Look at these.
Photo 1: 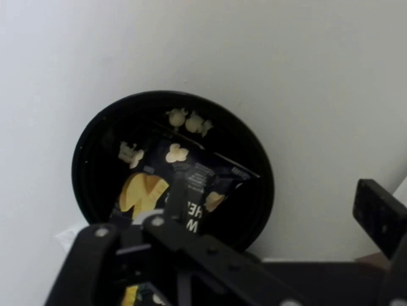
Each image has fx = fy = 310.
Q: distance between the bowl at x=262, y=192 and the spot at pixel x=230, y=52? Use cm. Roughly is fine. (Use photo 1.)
13
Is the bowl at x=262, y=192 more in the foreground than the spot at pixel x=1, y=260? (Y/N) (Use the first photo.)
Y
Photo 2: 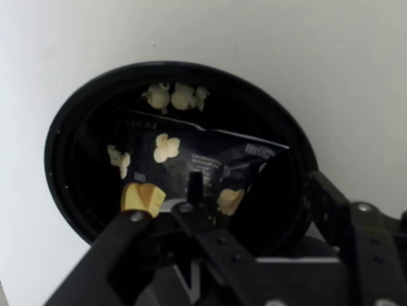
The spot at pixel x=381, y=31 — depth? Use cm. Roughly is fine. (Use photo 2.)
19
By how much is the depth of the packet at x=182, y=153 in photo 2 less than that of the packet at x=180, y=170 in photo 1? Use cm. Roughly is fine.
7
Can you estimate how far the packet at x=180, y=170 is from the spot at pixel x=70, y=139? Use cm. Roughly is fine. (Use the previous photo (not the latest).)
14
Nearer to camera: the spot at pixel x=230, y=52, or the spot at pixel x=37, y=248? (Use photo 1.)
spot at pixel x=230, y=52
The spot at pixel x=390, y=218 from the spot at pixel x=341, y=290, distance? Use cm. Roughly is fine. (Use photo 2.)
6
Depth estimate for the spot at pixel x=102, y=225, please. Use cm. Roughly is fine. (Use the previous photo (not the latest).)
11
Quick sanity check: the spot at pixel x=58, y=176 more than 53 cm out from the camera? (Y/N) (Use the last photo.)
N
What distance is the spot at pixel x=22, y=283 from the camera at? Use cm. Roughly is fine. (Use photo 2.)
38
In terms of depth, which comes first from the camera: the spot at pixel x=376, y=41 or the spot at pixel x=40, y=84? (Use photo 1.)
spot at pixel x=376, y=41
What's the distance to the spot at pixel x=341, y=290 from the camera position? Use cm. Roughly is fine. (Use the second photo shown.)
8
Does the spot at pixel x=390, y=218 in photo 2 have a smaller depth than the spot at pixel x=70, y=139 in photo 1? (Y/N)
Y
